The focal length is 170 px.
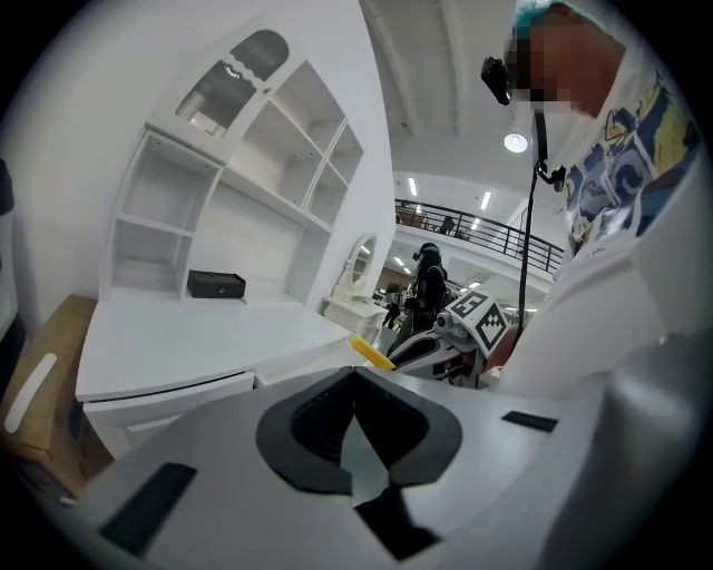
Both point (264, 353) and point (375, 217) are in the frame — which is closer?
point (264, 353)

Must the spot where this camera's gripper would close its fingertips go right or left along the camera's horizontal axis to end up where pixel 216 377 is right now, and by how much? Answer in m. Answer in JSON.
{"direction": "left", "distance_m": 0.309}

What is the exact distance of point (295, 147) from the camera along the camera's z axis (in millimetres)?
688

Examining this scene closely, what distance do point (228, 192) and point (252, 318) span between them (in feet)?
1.955

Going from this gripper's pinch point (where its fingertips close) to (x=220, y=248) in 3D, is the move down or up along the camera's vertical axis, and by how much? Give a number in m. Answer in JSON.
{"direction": "up", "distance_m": 0.233}

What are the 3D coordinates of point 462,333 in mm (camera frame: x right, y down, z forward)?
(160, 70, 218)

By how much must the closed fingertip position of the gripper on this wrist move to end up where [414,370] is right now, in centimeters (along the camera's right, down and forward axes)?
(7.8, 6.6, 10.5)

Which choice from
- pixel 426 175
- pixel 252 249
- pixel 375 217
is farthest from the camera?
pixel 426 175

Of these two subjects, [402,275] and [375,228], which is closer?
[375,228]

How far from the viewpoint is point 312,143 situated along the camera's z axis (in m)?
0.631

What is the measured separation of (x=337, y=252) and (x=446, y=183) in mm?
5084

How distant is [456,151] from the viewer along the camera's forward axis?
11.351 feet

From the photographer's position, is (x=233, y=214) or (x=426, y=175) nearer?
(x=233, y=214)

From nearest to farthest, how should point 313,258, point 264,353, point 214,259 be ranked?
1. point 264,353
2. point 214,259
3. point 313,258

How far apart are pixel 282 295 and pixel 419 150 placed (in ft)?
17.768

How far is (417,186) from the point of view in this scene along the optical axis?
4.860 metres

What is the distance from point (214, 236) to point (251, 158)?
41.6cm

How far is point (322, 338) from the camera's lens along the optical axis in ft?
2.295

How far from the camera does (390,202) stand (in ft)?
7.086

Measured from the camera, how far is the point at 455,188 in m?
4.386

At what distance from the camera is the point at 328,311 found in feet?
5.232

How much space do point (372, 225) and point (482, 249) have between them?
320.4cm

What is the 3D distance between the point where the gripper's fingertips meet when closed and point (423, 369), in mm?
151

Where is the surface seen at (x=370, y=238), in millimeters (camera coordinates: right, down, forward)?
(192, -556, 1933)

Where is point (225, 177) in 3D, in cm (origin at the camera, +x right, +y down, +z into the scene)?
(-51.1, -43.2, 50.1)

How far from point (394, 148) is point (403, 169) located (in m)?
0.711

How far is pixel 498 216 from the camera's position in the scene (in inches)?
168.22
